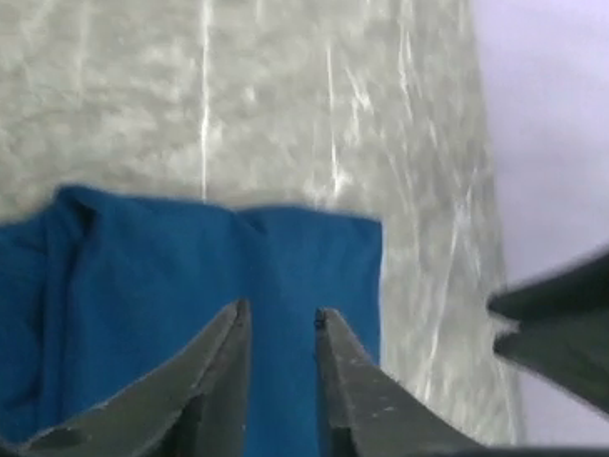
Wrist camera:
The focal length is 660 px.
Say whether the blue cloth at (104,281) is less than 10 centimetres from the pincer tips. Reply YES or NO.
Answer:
NO.
